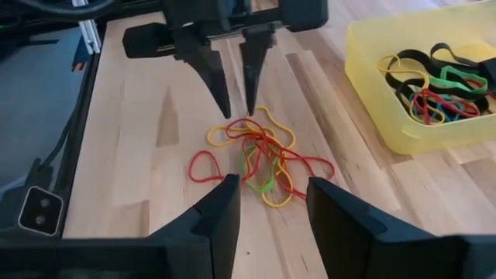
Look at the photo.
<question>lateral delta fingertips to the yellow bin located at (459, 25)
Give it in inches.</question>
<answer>About 11.6 inches to the right, I think.</answer>
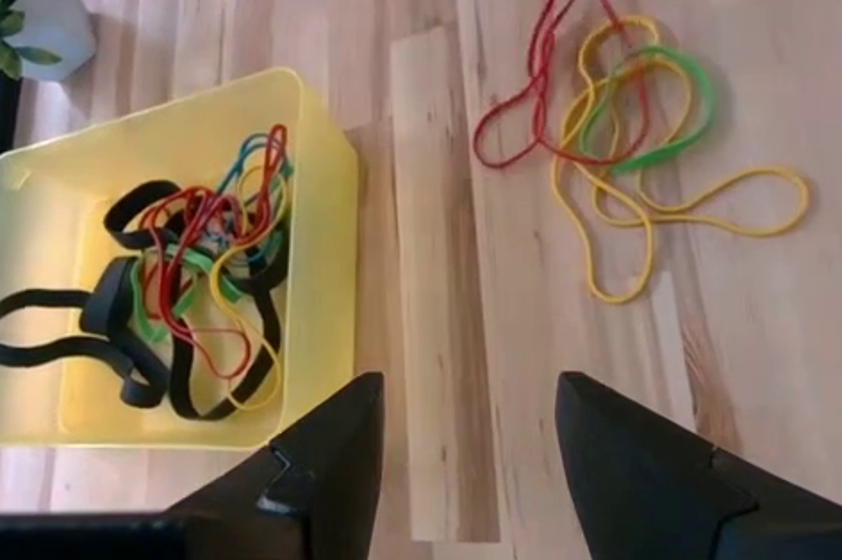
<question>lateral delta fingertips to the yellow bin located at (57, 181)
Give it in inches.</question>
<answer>About 10.6 inches to the left, I think.</answer>
